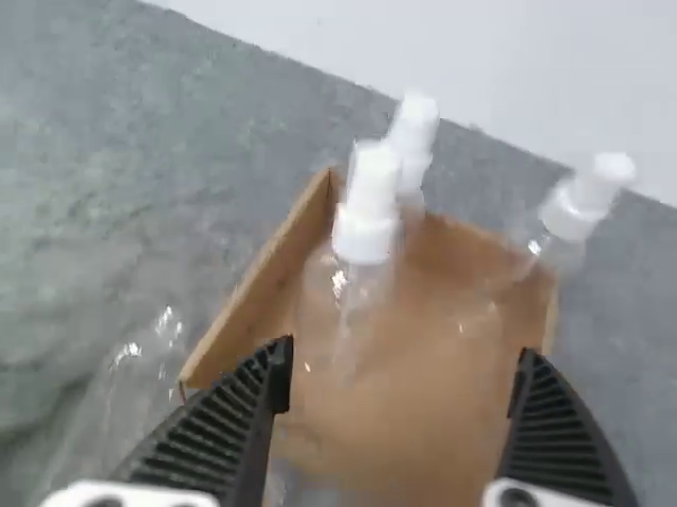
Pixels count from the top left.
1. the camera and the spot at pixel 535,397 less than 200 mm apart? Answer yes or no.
yes
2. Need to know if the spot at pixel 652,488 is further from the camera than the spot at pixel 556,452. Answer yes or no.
yes
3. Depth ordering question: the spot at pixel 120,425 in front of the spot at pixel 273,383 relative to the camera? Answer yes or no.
no
